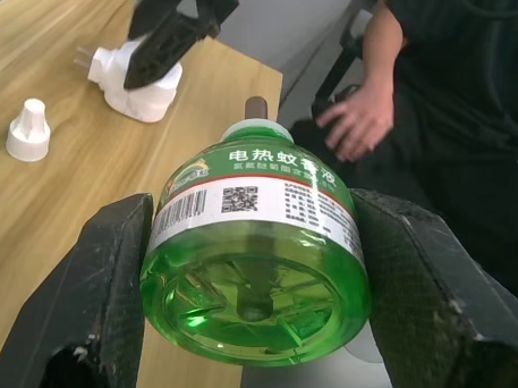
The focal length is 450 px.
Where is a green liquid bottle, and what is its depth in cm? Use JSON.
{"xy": [254, 238], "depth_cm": 7.1}
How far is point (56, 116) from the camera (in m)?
0.339
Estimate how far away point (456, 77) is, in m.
0.886
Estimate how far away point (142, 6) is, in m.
0.320
